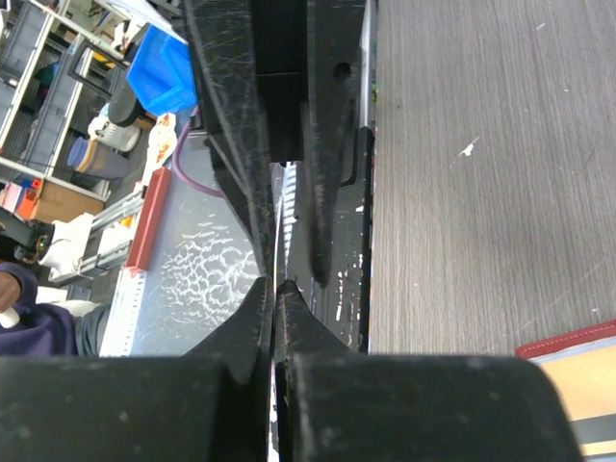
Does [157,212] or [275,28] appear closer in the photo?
[275,28]

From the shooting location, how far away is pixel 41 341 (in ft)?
3.15

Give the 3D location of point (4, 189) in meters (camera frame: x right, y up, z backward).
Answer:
(-2.528, 0.349, -3.285)

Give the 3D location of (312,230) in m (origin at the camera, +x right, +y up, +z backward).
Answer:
(0.001, 0.000, -0.163)

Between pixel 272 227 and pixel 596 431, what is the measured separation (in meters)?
0.23

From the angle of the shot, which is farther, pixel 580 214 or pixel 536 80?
pixel 536 80

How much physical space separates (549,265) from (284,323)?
0.897ft

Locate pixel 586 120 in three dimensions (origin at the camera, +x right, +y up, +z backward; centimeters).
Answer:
(20.8, 8.2, -32.4)

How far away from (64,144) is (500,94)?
145.49 inches

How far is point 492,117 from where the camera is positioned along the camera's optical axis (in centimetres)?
37.8

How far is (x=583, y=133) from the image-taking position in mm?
322

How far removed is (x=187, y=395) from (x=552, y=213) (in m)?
0.34

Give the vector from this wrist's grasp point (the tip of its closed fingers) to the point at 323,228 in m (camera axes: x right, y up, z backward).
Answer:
(0.018, 0.021, -0.010)

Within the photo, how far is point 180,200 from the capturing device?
73.4 cm

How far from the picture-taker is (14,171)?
320.8 centimetres

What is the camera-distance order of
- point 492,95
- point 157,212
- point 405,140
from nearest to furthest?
point 492,95
point 405,140
point 157,212

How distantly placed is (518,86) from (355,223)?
19.1 centimetres

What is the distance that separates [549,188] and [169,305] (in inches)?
20.86

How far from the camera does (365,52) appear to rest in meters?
0.53

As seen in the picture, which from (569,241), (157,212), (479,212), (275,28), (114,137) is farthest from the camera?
(114,137)

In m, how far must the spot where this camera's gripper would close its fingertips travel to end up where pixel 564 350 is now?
0.23

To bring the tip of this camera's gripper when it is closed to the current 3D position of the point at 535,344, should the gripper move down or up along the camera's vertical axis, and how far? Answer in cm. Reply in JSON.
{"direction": "down", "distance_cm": 5.7}

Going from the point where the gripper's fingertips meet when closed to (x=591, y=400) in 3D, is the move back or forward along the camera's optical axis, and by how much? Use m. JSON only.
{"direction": "forward", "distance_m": 0.107}

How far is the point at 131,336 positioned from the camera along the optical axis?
2.277ft

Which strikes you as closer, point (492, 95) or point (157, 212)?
point (492, 95)

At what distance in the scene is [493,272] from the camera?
13.07 inches

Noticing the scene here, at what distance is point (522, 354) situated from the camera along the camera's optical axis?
294 millimetres
